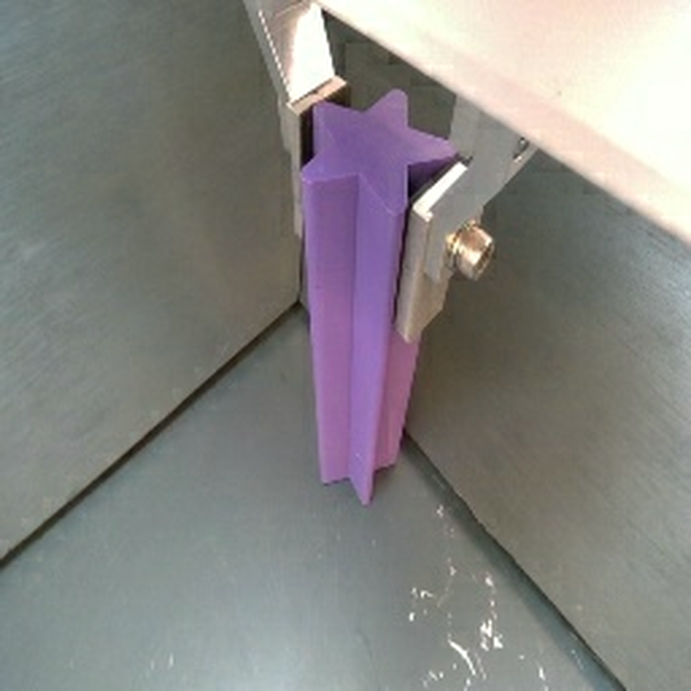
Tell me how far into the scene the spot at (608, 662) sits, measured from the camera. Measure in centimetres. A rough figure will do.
18cm.
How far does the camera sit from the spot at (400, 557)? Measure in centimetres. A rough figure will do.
21cm.
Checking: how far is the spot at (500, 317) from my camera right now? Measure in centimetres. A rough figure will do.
21cm.
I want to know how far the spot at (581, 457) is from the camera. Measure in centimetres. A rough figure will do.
19cm.
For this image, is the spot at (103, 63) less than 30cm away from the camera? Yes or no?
Yes.
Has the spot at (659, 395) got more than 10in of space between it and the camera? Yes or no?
No.
